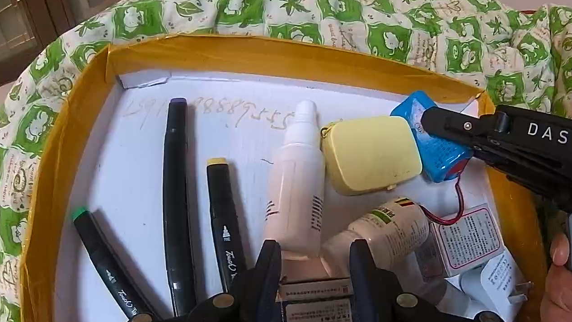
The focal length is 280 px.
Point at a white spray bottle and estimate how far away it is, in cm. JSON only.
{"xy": [296, 187], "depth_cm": 13.7}
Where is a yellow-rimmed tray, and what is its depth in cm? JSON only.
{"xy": [278, 55], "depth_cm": 17.8}
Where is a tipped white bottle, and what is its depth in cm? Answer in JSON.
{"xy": [386, 236], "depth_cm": 12.5}
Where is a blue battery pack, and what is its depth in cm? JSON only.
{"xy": [436, 155], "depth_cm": 17.4}
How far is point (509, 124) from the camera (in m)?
0.109
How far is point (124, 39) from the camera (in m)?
0.160
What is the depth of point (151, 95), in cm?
17.0
